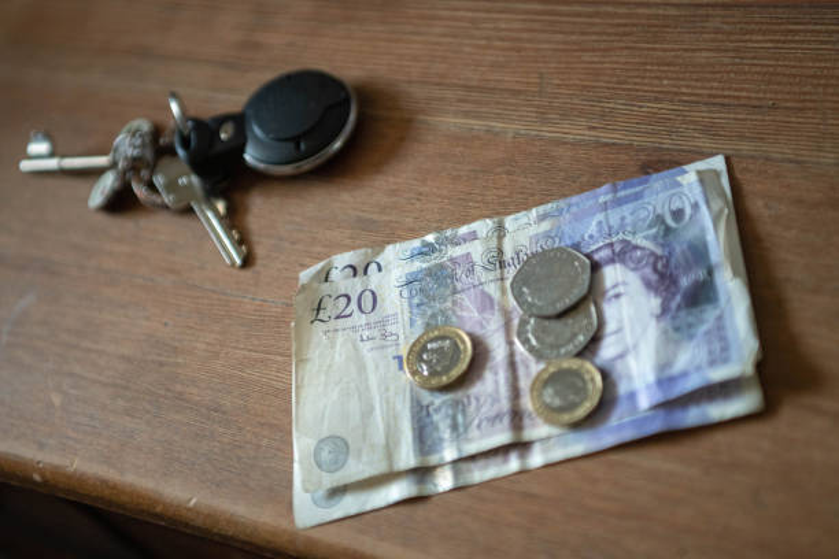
1. Which has the larger depth value, the black key fob at <270, 128> or the creased banknote at <527, 454>?
The black key fob.
2. So which is further, the twenty pound note at <468, 291> or the metal key at <204, 208>?
The metal key.
3. How much length does the small silver key at <73, 162> have? Answer in metres.
Roughly 0.057 metres.
4. At what distance from the camera does the small silver key at <73, 162> appear? Answer in metres.
Roughly 0.392 metres.
5. Determine the length of the black key fob at <270, 128>. Answer in metres.
Roughly 0.069 metres.
6. What's the small silver key at <73, 162>'s width? Answer in metres.
Roughly 0.021 metres.
